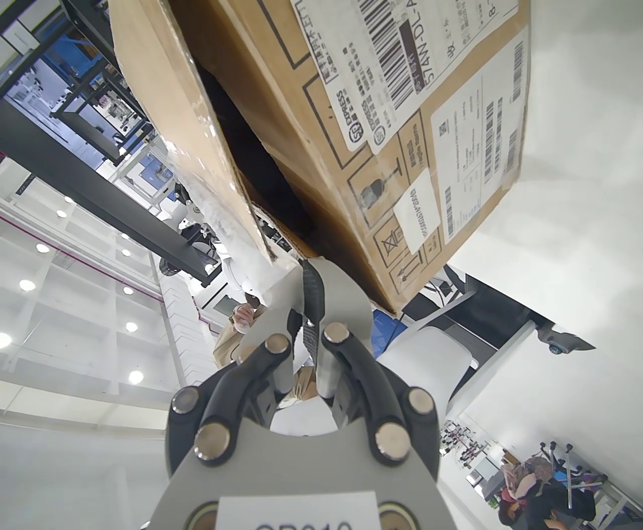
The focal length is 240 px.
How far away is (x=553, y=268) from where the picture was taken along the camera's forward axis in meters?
0.249

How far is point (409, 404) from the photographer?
0.066m

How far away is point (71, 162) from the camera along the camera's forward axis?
0.682 meters

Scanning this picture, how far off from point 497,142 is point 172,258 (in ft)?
2.799

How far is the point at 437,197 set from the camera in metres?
0.148

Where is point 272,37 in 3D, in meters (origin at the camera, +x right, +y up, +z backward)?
(-0.012, 0.062, -0.064)

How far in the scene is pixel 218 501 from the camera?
1.84 inches

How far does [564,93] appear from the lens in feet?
0.444

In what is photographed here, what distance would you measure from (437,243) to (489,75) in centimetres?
10.4

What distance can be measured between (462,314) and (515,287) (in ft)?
2.204

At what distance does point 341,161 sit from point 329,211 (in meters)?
0.029

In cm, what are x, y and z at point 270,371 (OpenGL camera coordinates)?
(-1.4, -3.4, -7.4)

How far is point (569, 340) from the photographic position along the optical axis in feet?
2.422

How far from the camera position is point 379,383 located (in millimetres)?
67

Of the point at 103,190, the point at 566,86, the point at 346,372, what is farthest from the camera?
the point at 103,190

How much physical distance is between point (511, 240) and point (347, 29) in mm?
294

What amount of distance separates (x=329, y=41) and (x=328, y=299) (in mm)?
88

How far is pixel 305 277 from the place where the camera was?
11.2 centimetres

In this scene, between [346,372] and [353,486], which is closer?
[353,486]

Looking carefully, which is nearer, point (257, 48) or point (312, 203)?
point (257, 48)

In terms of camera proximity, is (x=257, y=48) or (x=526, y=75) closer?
(x=257, y=48)

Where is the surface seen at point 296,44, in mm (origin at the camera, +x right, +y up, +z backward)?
(-6, 64, -68)

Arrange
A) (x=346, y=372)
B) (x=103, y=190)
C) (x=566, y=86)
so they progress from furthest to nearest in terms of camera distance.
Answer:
(x=103, y=190) → (x=566, y=86) → (x=346, y=372)
